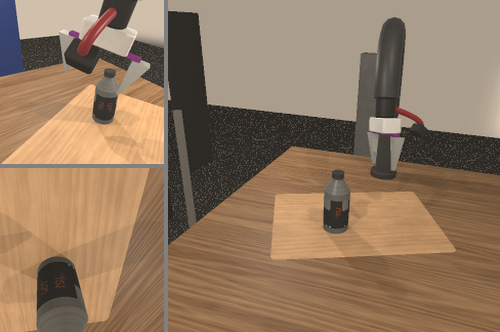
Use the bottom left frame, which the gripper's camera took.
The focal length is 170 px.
The approach-axis offset between the TCP and the bottle is 5.6 cm.
Compared with the fingertips, the bottle sits off to the side by 2.9 cm to the left.
